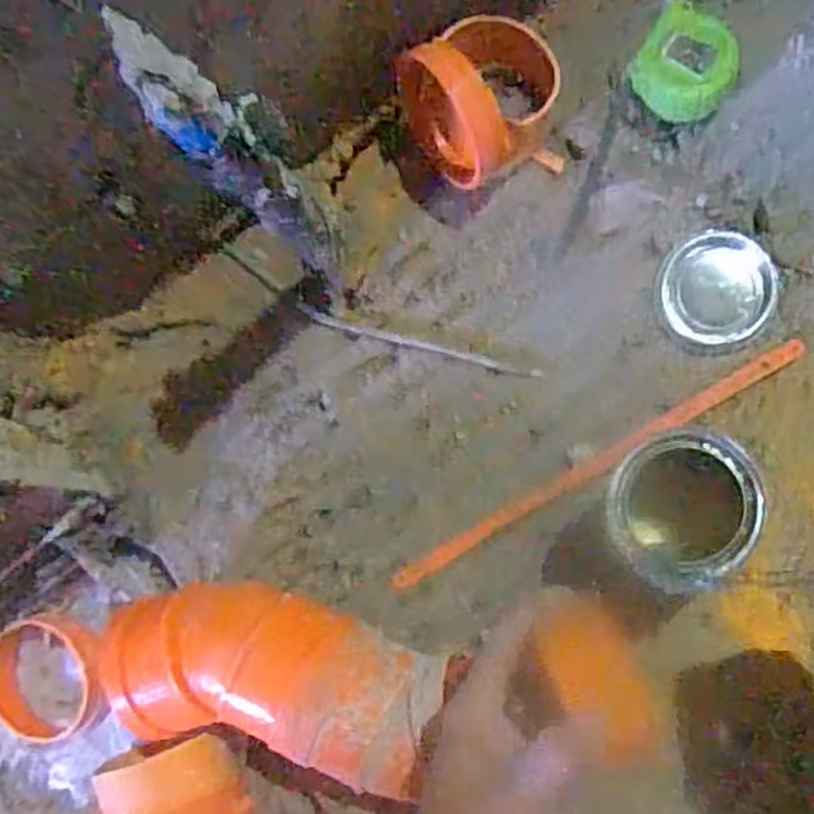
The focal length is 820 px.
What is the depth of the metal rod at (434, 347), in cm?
56.3
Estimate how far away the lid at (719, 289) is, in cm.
53.7
